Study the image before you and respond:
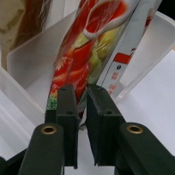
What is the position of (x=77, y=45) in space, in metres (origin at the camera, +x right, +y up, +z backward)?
(-0.007, 0.030, -0.133)

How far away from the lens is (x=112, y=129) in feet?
0.255

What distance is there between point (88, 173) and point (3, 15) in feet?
0.486

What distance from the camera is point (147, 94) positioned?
0.250 meters

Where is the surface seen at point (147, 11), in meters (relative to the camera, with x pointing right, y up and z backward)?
(0.034, 0.044, -0.113)

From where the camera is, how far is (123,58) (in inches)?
5.08

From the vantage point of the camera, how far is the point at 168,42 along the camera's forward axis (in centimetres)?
18.4

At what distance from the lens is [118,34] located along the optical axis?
0.120 meters

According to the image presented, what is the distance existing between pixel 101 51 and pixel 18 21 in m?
0.064

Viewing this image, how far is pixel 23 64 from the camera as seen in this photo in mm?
171

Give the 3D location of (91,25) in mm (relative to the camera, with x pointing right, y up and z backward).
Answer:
(2, 41, -125)

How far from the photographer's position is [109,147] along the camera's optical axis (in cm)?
8.0

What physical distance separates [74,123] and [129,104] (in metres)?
0.166

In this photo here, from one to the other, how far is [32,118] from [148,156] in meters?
0.133

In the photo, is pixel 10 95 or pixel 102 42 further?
pixel 10 95

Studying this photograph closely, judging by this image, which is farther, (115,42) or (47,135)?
(115,42)

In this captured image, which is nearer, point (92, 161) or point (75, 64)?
point (75, 64)

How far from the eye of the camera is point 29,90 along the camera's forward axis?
0.665 feet

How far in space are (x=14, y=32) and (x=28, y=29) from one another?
0.59 inches

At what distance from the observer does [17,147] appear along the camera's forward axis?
0.537 ft

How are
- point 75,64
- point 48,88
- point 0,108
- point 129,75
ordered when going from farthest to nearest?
point 129,75 > point 48,88 > point 0,108 > point 75,64

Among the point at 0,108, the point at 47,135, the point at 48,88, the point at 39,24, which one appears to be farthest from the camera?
the point at 48,88

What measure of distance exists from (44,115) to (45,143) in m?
0.080
